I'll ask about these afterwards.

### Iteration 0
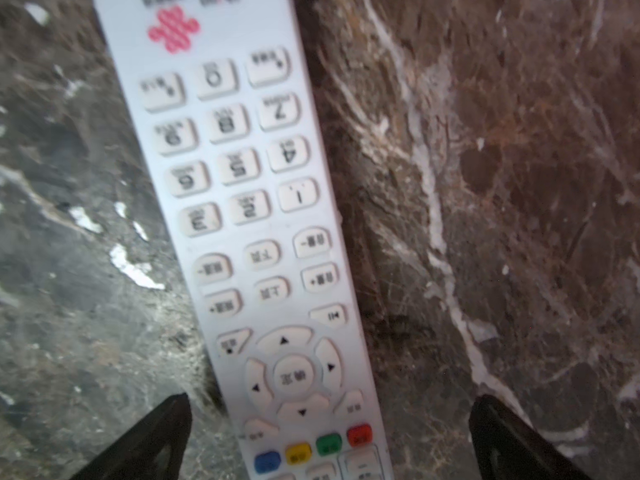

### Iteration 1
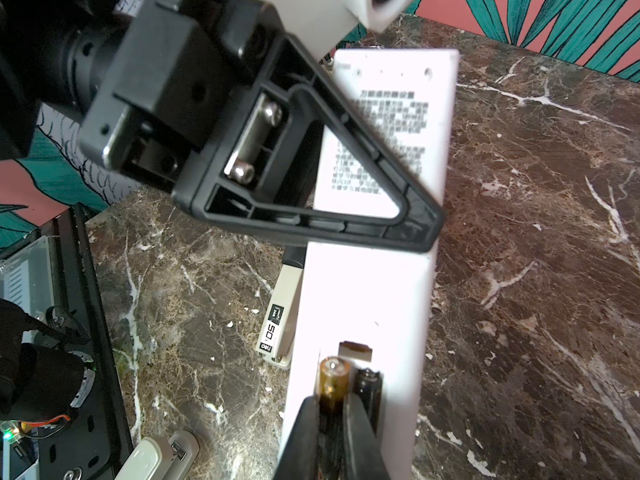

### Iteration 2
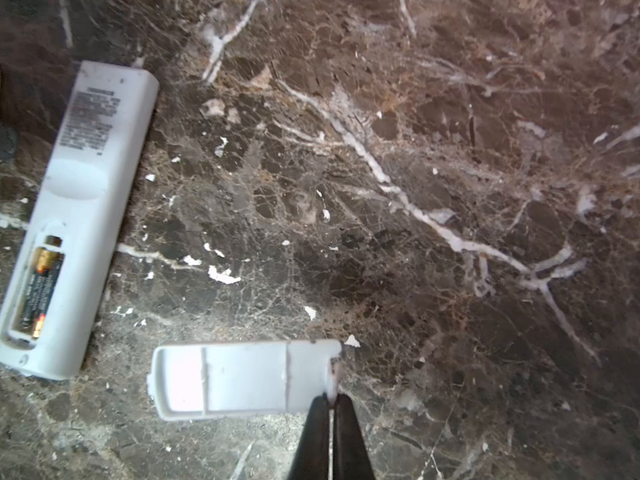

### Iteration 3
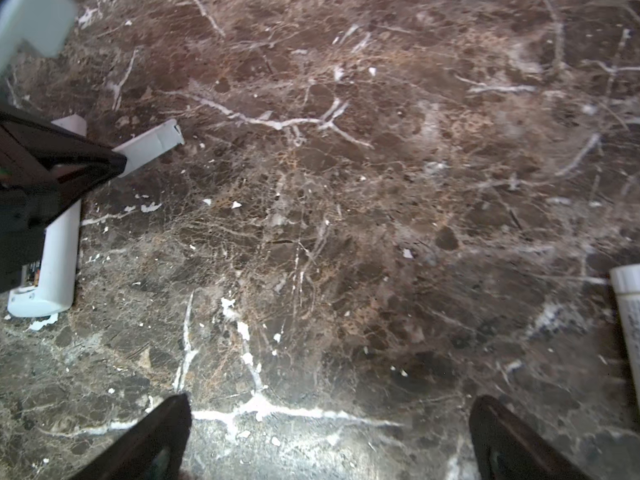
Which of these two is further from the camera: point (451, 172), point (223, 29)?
Point (223, 29).
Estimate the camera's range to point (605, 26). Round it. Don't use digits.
Twenty-two centimetres.
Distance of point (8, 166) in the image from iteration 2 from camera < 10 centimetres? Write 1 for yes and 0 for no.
0
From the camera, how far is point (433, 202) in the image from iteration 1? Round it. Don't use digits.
Nine centimetres.
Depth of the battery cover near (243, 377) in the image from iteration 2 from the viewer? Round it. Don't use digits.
Ten centimetres.
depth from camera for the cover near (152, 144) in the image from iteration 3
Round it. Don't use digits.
Twenty-five centimetres.
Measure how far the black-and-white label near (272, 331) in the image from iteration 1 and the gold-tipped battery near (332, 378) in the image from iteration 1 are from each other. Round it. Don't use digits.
Nineteen centimetres.
